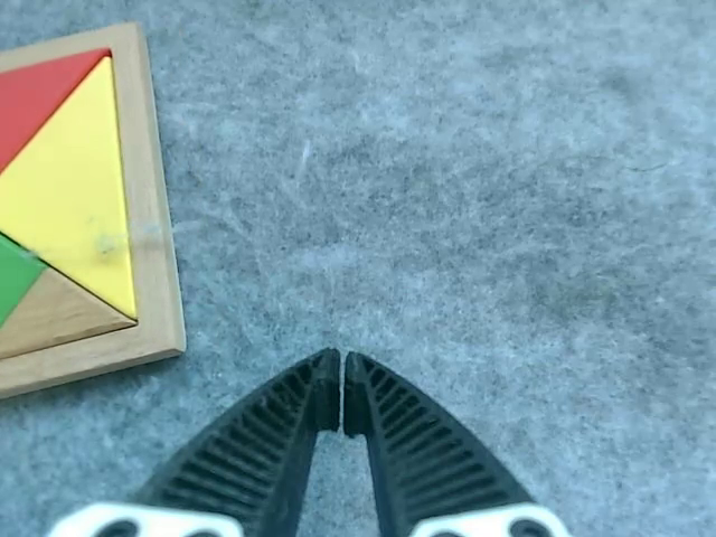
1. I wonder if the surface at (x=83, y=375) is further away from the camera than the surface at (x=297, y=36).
No.
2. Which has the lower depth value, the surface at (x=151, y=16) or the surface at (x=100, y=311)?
The surface at (x=100, y=311).
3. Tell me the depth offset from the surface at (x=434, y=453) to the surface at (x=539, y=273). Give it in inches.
~2.3 inches.
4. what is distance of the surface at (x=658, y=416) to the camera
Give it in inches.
~5.4 inches.
